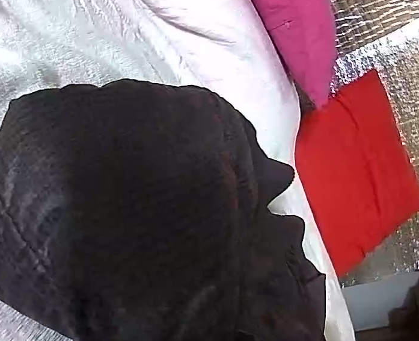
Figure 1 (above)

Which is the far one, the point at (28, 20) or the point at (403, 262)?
Looks like the point at (403, 262).
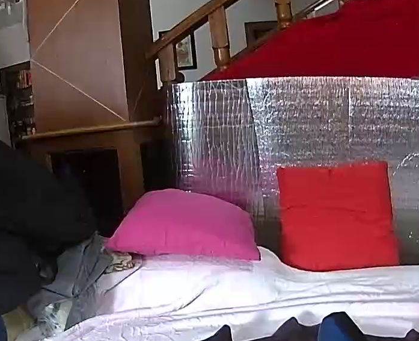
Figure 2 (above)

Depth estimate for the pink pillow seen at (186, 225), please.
89.3 centimetres.
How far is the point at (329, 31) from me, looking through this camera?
The depth is 118.2 centimetres.
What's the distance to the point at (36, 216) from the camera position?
It's about 75.3 centimetres away.
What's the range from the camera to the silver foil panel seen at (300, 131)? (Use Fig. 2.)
The camera is 124.6 centimetres from the silver foil panel seen at (300, 131).
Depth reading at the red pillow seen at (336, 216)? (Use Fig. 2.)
Depth: 111.5 centimetres.
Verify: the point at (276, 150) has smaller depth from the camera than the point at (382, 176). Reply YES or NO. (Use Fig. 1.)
YES
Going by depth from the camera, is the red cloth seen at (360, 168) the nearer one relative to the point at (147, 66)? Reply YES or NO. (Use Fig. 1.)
NO
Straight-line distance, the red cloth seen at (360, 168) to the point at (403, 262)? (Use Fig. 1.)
The distance is about 34.5 centimetres.
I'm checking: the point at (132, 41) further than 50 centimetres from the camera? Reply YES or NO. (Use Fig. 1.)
NO
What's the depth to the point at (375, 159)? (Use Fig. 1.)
Its depth is about 81.3 centimetres.
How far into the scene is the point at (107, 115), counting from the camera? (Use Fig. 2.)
About 113.4 centimetres.
